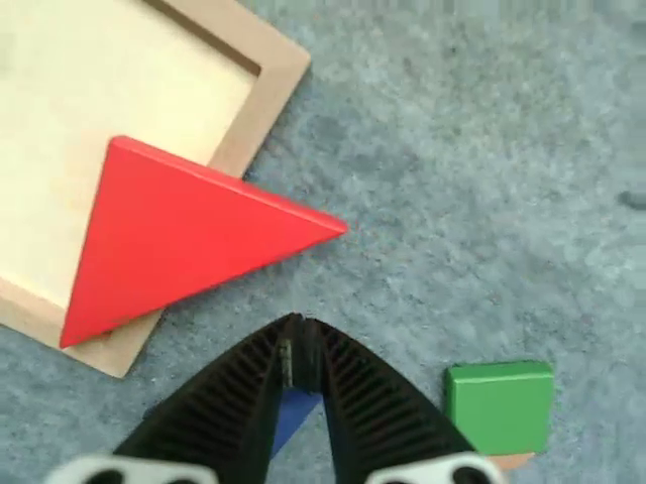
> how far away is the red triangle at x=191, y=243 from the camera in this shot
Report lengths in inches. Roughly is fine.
about 5 inches
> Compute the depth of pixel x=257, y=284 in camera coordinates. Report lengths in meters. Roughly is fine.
about 0.15 meters
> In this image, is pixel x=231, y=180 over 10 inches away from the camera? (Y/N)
N
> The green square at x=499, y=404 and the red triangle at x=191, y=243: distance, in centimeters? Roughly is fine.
about 12 centimeters
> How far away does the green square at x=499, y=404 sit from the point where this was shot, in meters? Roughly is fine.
about 0.16 meters
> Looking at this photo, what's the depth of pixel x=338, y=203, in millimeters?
about 142 millimeters
